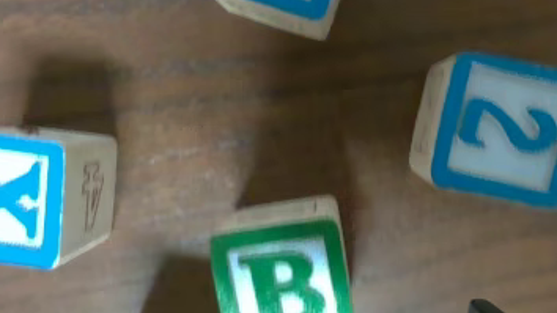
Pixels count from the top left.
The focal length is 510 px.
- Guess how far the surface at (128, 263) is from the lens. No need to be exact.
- 0.15 m.
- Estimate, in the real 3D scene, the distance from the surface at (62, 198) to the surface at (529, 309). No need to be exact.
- 0.13 m.
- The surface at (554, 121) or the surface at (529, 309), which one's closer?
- The surface at (554, 121).
